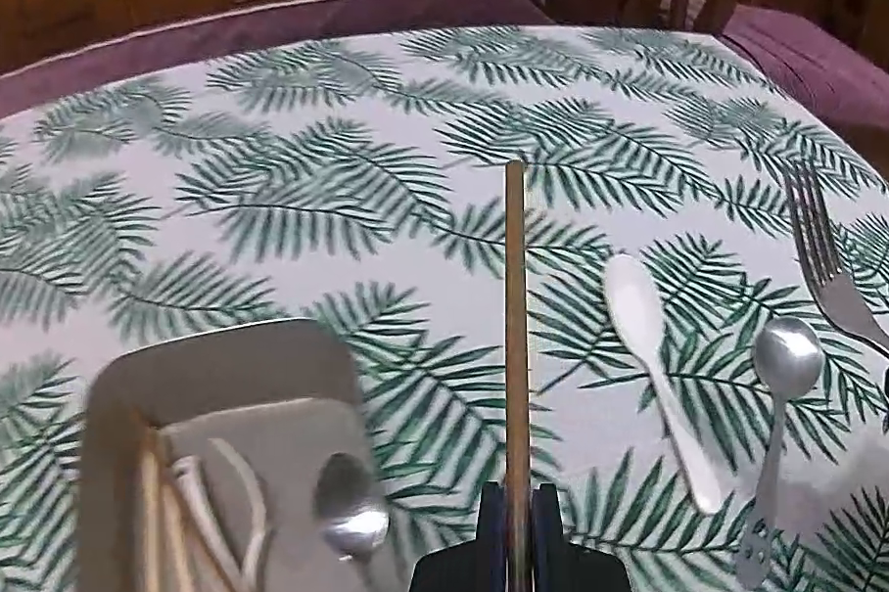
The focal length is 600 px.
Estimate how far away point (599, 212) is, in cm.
40.5
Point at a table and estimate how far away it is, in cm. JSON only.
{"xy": [346, 158], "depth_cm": 42.1}
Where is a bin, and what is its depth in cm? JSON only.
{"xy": [130, 373], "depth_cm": 22.7}
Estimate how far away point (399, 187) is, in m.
0.41
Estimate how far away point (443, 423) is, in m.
0.28
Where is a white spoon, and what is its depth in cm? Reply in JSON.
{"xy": [633, 307], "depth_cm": 32.5}
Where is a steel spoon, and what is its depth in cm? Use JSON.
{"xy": [350, 515], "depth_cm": 23.1}
